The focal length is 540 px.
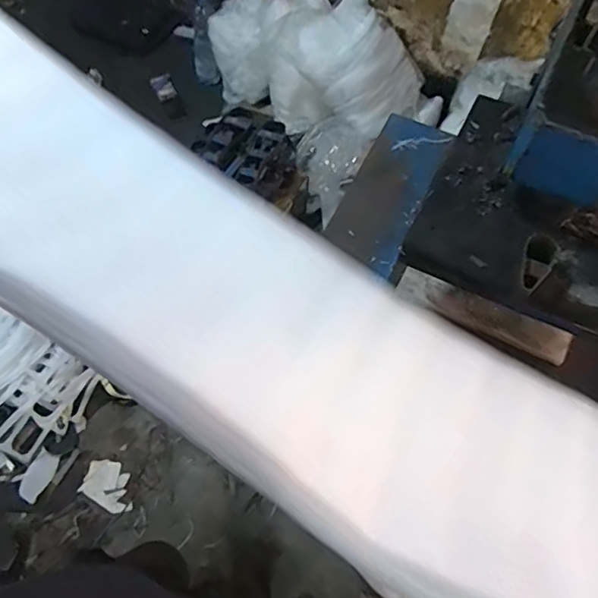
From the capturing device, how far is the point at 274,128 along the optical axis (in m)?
1.356

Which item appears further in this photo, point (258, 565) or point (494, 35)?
point (494, 35)

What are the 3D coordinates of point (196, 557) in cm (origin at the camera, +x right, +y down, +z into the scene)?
(-24.2, 61.3, 127.2)

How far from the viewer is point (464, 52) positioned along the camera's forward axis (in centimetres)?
157.7

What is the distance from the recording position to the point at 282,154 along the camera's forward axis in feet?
4.501

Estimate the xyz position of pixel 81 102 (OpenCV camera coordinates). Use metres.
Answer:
(-0.209, -0.189, 0.515)

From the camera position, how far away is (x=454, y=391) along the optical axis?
49.6 centimetres

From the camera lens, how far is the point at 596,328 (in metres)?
0.585

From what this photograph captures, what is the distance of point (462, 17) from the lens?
1.507m

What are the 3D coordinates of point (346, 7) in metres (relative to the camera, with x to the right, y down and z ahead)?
(0.129, -0.794, 1.459)

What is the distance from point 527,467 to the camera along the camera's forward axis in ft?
1.484

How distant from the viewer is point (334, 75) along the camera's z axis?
4.849 feet

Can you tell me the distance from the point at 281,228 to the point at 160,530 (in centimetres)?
101.1

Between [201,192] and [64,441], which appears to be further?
[64,441]

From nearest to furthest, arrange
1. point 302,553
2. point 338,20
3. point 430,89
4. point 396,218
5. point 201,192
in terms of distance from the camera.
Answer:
point 201,192
point 396,218
point 302,553
point 338,20
point 430,89

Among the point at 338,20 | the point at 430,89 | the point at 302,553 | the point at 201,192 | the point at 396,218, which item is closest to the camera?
the point at 201,192

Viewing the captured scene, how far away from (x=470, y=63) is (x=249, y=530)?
142.0cm

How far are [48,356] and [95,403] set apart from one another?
6.47 inches

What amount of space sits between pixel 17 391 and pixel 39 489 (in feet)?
0.786

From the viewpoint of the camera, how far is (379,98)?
150.2 cm

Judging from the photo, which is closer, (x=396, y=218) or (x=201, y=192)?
(x=201, y=192)

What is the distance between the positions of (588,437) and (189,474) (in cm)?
104.3

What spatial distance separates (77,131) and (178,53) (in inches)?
71.78
